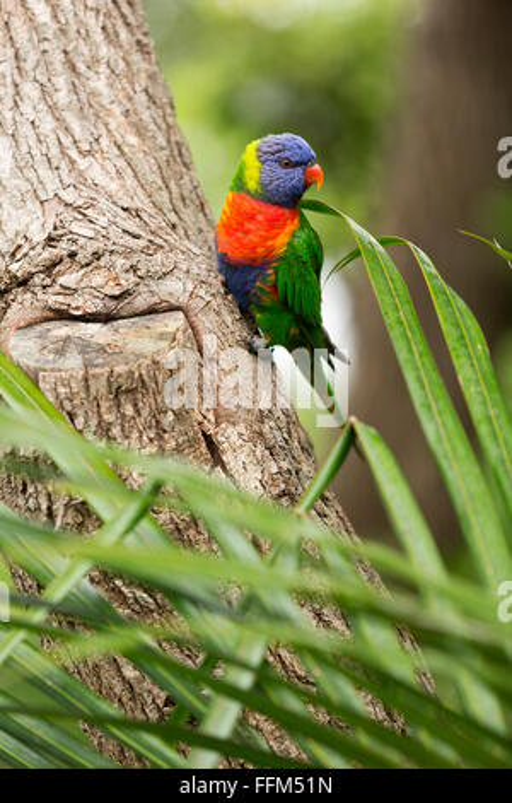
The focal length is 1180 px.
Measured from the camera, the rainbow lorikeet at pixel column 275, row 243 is 98.4 cm away.
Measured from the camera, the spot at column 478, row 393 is 59.5 cm away.
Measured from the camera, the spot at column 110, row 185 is 85.2 cm away.
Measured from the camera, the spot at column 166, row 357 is 74.0 cm away.
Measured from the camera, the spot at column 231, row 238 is 95.9 cm away.
